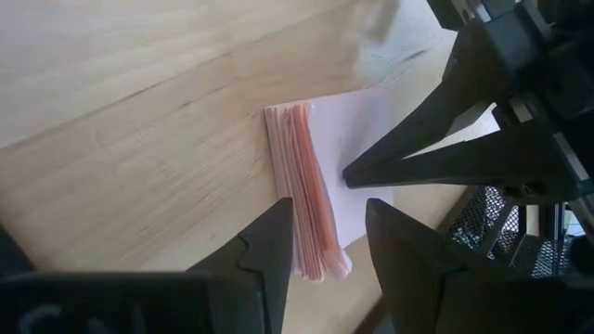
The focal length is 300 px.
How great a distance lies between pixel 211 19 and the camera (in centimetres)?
10.0

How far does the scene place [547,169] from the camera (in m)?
0.103

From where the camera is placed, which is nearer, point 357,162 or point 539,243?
point 357,162

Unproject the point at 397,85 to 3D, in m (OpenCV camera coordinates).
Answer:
(0.061, -0.047, 0.177)

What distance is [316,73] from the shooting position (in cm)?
13.4

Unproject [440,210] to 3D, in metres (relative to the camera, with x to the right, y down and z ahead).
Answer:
(0.113, 0.035, 0.234)

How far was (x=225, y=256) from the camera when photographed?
63 millimetres

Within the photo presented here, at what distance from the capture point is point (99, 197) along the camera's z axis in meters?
0.084

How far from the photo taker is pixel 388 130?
0.174m

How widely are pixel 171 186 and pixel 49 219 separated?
32 mm

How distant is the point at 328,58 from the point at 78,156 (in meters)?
0.104

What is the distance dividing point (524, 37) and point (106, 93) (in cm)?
14.4

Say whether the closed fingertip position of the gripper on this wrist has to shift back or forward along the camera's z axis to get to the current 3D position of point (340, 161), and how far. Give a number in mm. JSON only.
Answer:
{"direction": "forward", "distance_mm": 40}

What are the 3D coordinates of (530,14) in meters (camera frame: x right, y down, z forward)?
(0.088, -0.057, 0.111)

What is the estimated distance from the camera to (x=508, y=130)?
110 millimetres

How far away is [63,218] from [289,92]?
87mm

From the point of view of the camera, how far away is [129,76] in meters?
0.086

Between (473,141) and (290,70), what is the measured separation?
0.079 meters

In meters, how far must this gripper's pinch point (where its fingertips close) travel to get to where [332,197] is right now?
0.039

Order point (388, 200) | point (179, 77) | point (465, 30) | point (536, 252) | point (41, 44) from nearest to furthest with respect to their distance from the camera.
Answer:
point (41, 44) → point (179, 77) → point (465, 30) → point (388, 200) → point (536, 252)

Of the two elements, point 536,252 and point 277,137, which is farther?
point 536,252

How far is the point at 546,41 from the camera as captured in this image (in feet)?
0.359

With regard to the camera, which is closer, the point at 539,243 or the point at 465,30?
the point at 465,30

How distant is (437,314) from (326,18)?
0.400ft

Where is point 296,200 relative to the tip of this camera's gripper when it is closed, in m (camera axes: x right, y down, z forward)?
(-0.010, -0.004, 0.017)

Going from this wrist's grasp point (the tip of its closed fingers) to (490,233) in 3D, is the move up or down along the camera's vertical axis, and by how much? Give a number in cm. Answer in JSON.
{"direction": "down", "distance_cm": 4.2}

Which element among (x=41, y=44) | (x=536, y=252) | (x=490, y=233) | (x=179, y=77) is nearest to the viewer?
(x=41, y=44)
